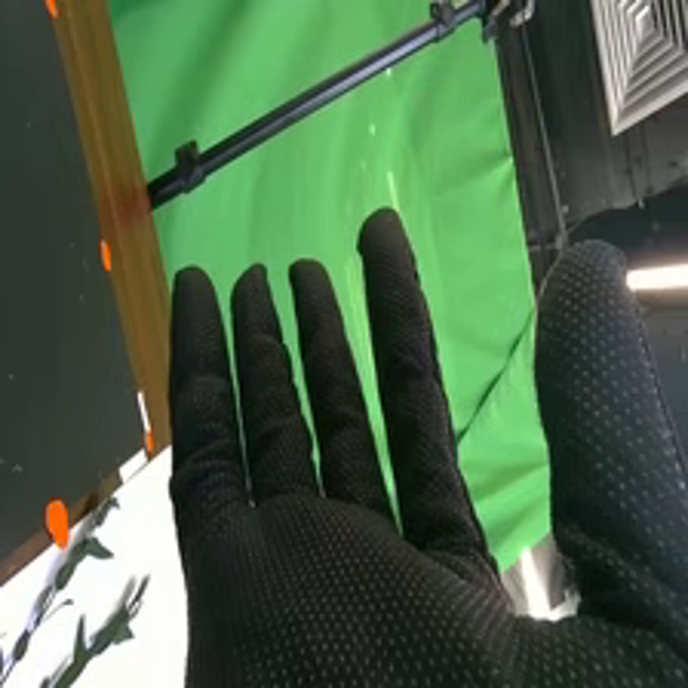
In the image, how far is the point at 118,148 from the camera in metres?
0.388

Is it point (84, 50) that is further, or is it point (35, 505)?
point (84, 50)

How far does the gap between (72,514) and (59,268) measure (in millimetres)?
109

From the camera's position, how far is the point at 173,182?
1.574 feet

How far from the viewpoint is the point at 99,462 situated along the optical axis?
0.269m

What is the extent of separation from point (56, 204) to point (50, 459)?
0.406 ft

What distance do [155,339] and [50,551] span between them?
0.193 meters

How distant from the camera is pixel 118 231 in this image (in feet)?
1.174

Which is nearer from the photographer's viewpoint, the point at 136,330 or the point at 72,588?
the point at 72,588

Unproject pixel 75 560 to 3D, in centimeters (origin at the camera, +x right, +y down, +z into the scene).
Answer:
(-18.2, 8.2, 23.0)

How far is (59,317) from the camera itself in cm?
25.7

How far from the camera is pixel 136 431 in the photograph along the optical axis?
32.3cm

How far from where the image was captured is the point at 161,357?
1.299 ft

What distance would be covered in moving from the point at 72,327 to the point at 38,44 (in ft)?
0.487

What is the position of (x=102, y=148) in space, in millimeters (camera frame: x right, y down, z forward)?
(-254, -113, 357)

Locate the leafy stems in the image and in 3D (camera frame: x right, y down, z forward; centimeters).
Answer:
(121, 628), at (-17.0, 12.1, 25.8)

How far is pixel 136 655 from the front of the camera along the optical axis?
0.268m
